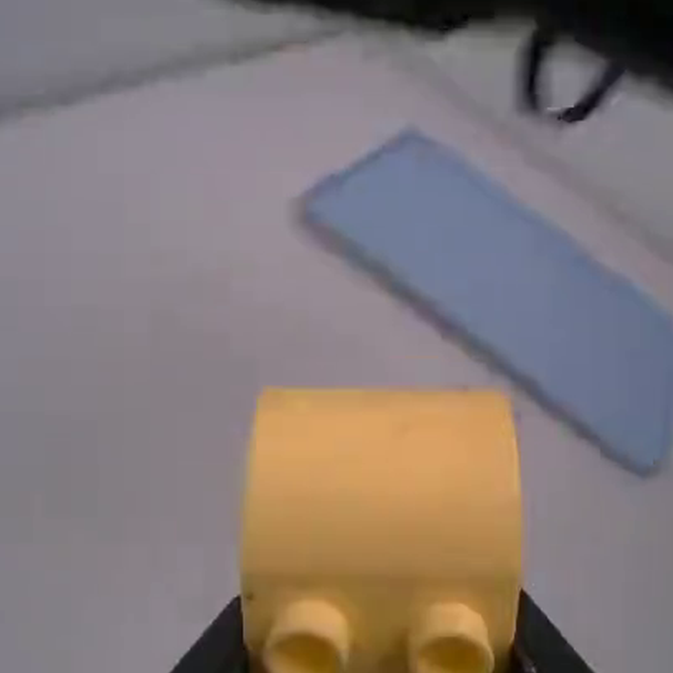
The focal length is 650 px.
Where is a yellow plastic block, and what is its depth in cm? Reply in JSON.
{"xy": [382, 483], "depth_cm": 7.4}
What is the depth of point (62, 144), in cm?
46.6
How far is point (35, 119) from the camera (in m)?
0.471
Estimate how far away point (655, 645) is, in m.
0.430
